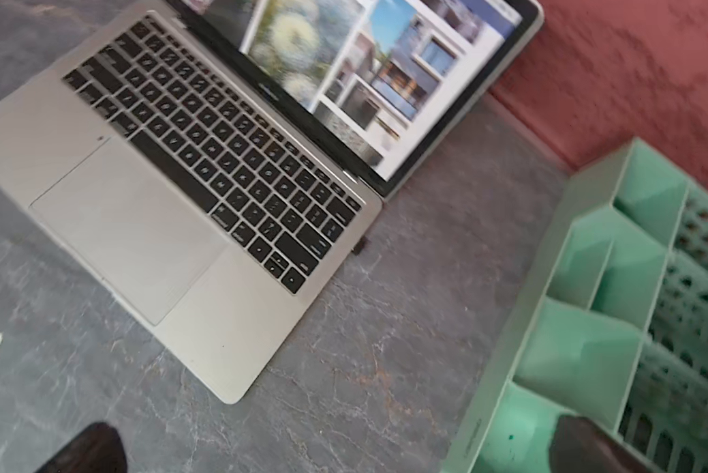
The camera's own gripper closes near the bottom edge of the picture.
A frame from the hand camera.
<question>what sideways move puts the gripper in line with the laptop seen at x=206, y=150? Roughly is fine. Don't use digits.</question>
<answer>twelve centimetres left</answer>
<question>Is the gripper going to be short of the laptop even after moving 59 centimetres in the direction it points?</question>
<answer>no</answer>
